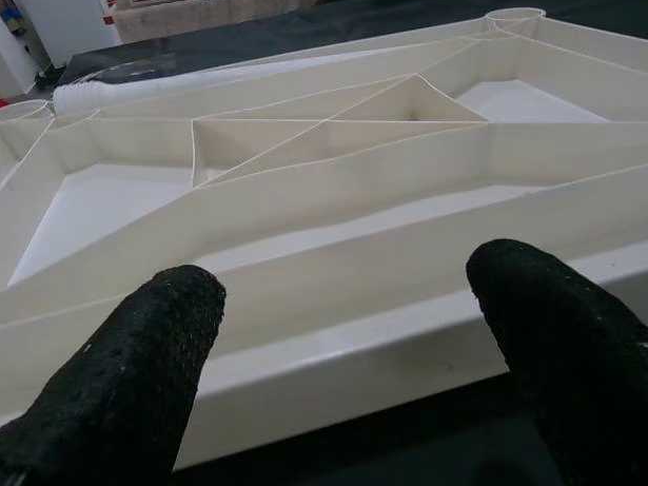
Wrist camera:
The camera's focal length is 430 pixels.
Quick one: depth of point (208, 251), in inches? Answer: 7.6
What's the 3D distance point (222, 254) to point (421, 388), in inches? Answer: 3.9
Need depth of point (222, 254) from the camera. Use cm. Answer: 18.9
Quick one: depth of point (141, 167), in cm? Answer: 29.4
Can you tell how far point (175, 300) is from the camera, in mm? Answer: 80
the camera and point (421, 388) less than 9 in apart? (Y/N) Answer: Y
